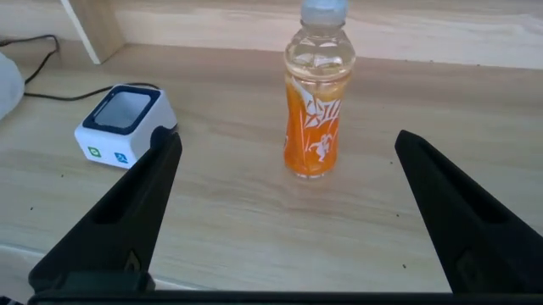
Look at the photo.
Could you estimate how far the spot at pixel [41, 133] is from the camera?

18.2 inches.

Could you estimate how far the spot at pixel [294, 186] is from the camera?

14.3 inches.

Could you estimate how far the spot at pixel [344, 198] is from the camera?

13.7 inches.

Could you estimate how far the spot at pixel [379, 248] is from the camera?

11.9 inches.

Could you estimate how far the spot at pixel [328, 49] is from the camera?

9.3 inches.

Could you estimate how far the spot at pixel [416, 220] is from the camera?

12.7 inches.

